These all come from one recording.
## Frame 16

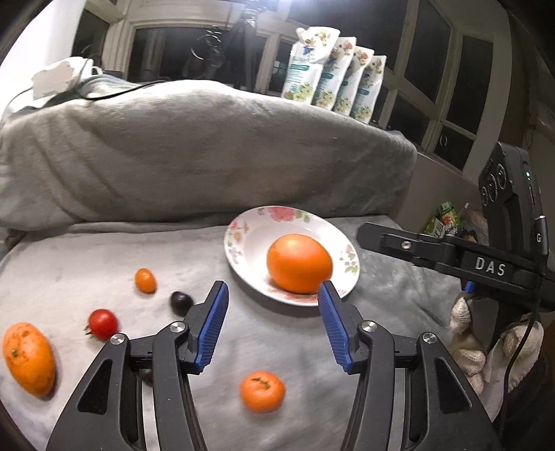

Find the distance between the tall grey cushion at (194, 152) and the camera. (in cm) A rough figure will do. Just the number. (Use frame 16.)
23
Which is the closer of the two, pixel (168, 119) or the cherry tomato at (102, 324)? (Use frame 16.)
cherry tomato at (102, 324)
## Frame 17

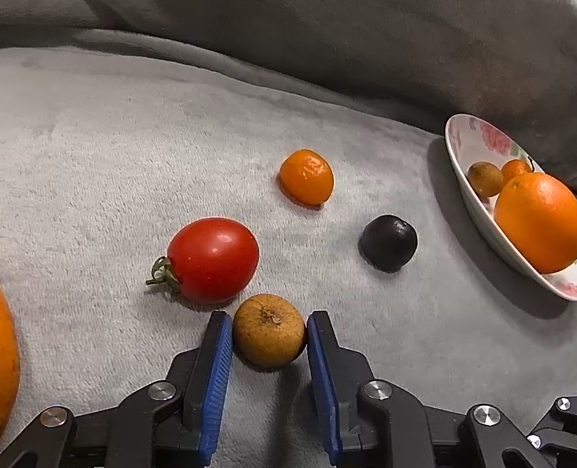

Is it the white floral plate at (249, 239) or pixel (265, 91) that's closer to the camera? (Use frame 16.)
white floral plate at (249, 239)
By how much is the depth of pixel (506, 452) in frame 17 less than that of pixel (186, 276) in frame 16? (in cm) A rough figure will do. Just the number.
18
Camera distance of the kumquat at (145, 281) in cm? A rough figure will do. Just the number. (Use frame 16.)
20
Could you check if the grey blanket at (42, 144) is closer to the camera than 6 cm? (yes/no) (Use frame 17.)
no
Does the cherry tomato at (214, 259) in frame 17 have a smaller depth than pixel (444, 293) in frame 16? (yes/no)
yes
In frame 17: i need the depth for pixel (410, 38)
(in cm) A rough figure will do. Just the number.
22
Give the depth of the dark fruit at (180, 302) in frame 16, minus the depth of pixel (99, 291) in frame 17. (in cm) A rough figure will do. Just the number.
7
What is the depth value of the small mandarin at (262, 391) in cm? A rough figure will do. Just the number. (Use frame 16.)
13
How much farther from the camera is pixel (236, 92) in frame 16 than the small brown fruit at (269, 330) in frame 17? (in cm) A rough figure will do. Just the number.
11
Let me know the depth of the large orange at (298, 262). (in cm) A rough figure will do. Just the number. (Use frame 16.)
21
